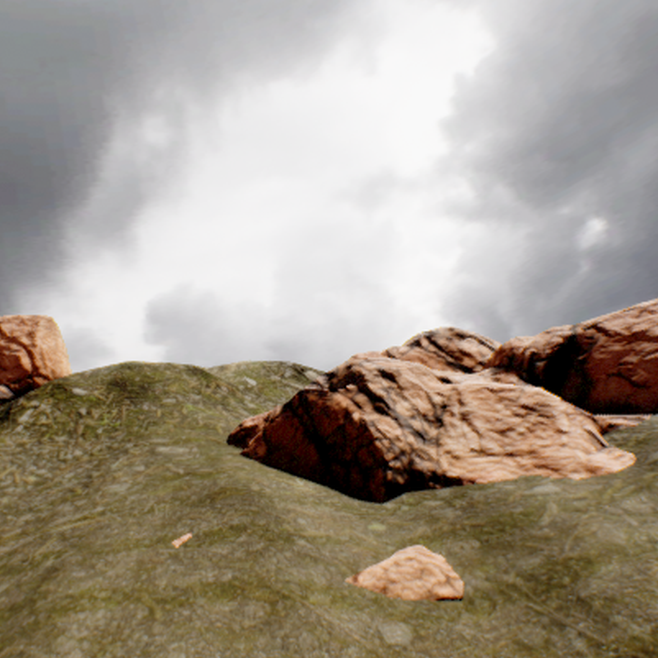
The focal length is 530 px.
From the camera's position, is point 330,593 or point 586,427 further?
point 586,427

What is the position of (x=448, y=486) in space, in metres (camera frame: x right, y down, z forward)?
(4.42, 6.06, 21.24)

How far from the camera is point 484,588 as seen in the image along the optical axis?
14.3m

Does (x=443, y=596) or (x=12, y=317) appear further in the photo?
(x=12, y=317)

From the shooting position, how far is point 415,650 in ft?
40.0

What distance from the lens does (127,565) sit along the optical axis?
619 inches

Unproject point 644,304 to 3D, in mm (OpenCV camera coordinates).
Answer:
(15726, -1273, 28958)

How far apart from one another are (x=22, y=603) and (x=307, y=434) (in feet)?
45.8

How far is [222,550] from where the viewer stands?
16235 millimetres

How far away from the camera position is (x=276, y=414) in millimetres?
28017

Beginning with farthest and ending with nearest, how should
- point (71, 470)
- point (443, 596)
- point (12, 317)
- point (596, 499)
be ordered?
1. point (12, 317)
2. point (71, 470)
3. point (596, 499)
4. point (443, 596)

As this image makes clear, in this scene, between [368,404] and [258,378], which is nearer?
[368,404]

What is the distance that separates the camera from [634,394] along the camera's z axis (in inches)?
987

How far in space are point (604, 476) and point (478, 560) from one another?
6195 mm

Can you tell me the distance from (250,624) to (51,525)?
12.3 meters

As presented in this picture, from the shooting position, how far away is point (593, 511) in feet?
54.7

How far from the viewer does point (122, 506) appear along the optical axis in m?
21.1

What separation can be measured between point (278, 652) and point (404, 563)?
16.5 ft

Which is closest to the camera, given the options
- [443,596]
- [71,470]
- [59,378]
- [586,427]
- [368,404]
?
[443,596]

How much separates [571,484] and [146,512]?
15259 mm

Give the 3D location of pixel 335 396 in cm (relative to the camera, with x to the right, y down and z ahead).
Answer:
(14, 336, 2652)

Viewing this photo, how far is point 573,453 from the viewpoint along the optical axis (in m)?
20.6

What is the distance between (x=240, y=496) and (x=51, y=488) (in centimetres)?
1274
